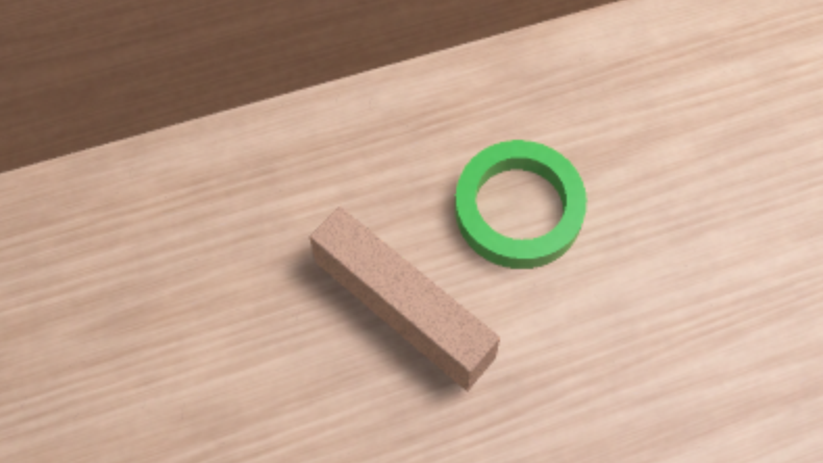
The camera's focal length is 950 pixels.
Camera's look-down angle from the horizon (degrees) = 66
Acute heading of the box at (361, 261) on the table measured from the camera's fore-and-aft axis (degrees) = 47
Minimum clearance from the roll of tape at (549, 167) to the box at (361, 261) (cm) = 6.0
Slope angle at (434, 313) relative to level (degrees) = 0
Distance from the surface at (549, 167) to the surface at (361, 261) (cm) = 18.7
